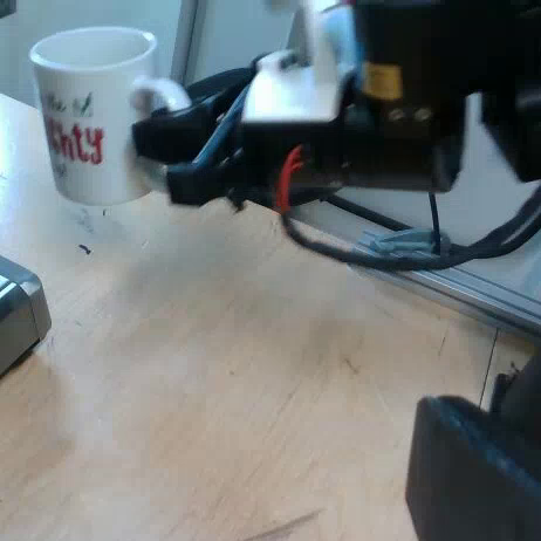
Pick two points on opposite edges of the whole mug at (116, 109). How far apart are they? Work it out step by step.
Physical size ≈ 11.7 cm
Endpoints: (99, 27), (135, 198)
Apparent size = sqrt((135 - 99)^2 + (198 - 27)^2) = 175 px
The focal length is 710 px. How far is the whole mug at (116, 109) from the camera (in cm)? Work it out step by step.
Distance = focal length * physical size / apparent size = 710 * 11.7 / 175 = 47.5 cm
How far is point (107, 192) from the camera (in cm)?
47.9
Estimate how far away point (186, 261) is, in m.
0.590
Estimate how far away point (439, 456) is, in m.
0.107
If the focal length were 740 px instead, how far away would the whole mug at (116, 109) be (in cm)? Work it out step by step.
Distance = focal length * physical size / apparent size = 740 * 11.7 / 175 = 49.5 cm
